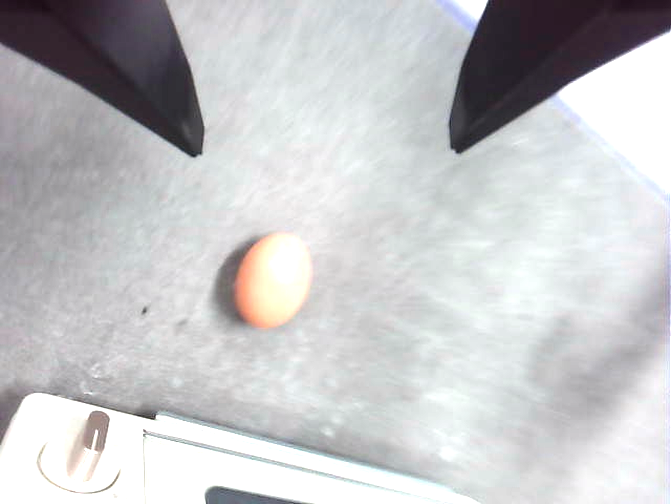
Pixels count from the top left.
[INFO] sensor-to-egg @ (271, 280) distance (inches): 11
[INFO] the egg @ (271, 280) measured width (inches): 2
